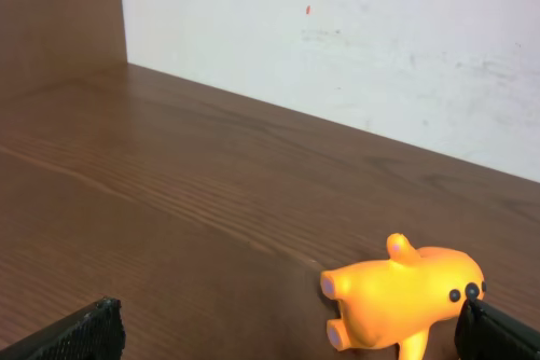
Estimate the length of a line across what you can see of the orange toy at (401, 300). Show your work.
Physical size ≈ 10.6 cm
Edge pixels: (322, 275), (451, 317)
Apparent size = sqrt((451 - 322)^2 + (317 - 275)^2) = 136 px
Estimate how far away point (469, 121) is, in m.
0.548
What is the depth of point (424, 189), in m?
0.488
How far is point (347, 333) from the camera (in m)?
0.258
